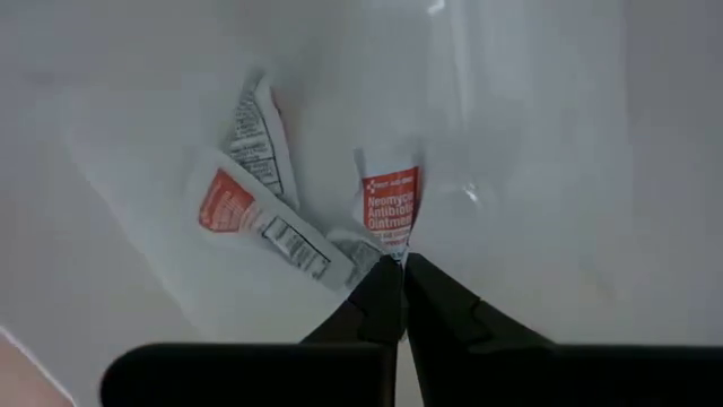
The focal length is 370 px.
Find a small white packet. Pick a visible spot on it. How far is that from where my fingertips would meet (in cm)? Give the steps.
Where the fingertips would meet: at (399, 267), depth: about 10.9 cm
Small white packet: at (237, 208), depth: about 12.0 cm
Ahead = object depth - fingertip depth = 12.0 - 10.9 = 1.1 cm
Right of the fingertips: about -5.2 cm
Down from the fingertips: about -1.7 cm
Distance = sqrt(ahead^2 + right^2 + down^2) = sqrt(1.1^2 + (-5.2)^2 + (-1.7)^2) = 5.6 cm
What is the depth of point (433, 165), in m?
0.120
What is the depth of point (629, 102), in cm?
11.5
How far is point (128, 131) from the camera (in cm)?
11.9
